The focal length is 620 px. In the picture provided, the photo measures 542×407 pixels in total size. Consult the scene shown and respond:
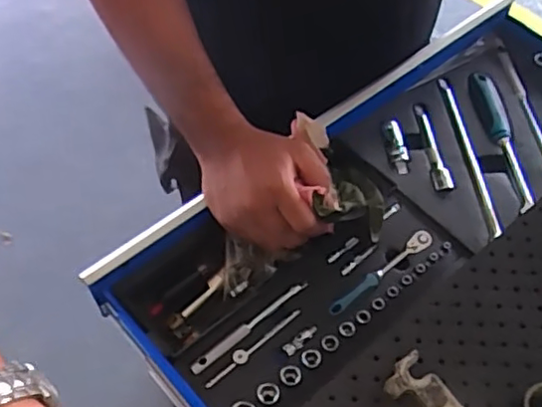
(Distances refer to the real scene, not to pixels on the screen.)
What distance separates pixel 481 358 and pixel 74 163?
5.455 feet

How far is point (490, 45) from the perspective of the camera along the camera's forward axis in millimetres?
750

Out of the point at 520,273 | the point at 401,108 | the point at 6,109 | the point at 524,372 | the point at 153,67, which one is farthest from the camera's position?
the point at 6,109

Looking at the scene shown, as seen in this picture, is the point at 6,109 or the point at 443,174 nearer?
the point at 443,174

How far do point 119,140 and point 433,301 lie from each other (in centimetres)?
161.5

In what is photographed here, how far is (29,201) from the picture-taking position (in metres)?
1.836

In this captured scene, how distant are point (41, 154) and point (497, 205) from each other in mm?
1613

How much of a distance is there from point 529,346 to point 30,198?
1.667 metres

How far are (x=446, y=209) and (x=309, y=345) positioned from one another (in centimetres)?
20.4

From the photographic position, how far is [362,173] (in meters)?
0.649

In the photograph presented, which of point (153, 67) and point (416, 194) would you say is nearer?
point (153, 67)

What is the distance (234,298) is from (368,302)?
0.127 metres

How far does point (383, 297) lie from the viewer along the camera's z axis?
22.08 inches

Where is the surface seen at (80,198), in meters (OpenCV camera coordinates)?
(-0.562, -0.013, 1.841)

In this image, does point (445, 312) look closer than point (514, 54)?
Yes

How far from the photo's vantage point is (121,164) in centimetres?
191.4

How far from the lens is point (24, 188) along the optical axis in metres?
1.872

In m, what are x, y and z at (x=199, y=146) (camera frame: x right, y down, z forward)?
(-0.066, -0.052, 0.577)

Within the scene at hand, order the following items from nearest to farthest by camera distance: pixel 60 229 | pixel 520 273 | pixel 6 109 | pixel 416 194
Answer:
1. pixel 520 273
2. pixel 416 194
3. pixel 60 229
4. pixel 6 109

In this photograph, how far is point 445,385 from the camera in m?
0.431

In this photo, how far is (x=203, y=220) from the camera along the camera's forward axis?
23.27 inches

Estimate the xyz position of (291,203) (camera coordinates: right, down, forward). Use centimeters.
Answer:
(1.8, 0.0, 52.8)

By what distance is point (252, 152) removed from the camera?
554 millimetres
